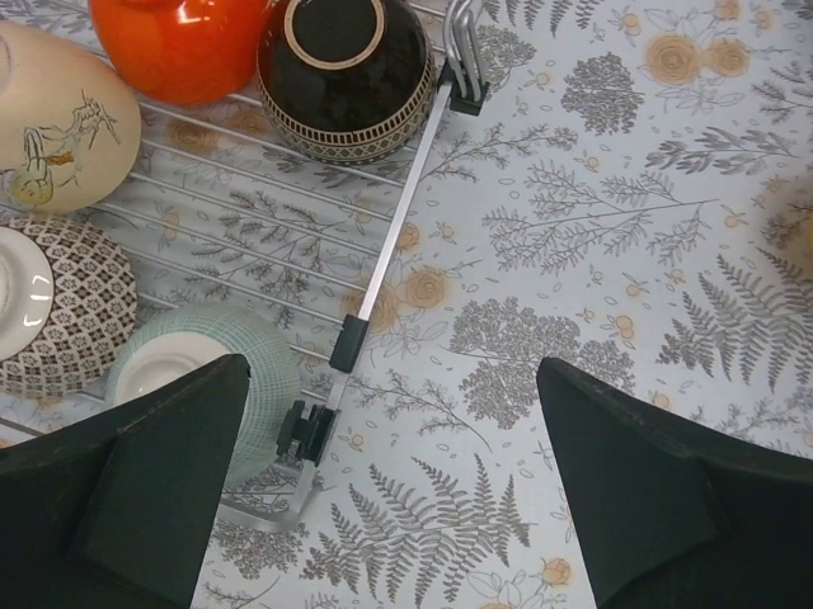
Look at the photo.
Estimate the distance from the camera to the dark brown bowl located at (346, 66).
The distance from the camera to the dark brown bowl is 25.6 cm.
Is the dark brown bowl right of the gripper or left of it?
Relative to the gripper, the dark brown bowl is on the left.
